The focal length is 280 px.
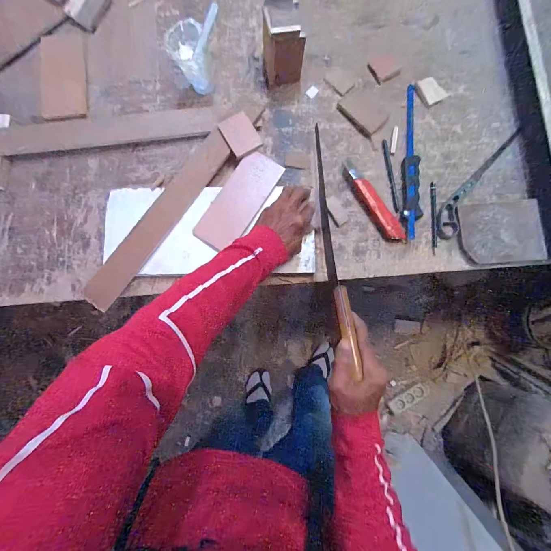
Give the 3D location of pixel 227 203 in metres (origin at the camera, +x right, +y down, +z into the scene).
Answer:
(-0.084, -0.127, 0.495)

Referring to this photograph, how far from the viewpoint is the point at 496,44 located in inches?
22.24

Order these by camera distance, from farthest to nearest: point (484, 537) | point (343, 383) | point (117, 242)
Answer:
point (484, 537) → point (117, 242) → point (343, 383)

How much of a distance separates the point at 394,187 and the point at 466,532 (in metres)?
0.97

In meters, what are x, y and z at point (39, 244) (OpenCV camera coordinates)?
(-0.435, -0.058, 0.521)

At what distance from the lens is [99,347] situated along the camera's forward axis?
0.788ft

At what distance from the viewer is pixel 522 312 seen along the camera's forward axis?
1.09 m

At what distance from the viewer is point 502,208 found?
0.51m

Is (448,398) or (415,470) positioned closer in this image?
(415,470)

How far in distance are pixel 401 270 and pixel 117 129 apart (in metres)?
0.60

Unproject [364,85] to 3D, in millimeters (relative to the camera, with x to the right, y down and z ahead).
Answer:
(173, -372, 553)

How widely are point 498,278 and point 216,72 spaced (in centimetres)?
123.6

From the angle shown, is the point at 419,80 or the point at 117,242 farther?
the point at 419,80

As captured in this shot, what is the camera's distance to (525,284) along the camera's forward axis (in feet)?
3.56

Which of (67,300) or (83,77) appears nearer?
(67,300)

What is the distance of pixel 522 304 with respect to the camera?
1.09 m

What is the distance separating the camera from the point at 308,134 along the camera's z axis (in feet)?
1.76

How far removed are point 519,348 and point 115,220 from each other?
1.41m

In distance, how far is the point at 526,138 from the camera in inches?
20.58

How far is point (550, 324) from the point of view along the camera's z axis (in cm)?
102.9

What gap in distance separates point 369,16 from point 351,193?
0.39 m

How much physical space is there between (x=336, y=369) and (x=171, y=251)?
327 millimetres

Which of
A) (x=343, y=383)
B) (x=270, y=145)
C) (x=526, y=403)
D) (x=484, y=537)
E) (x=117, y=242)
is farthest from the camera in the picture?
(x=526, y=403)
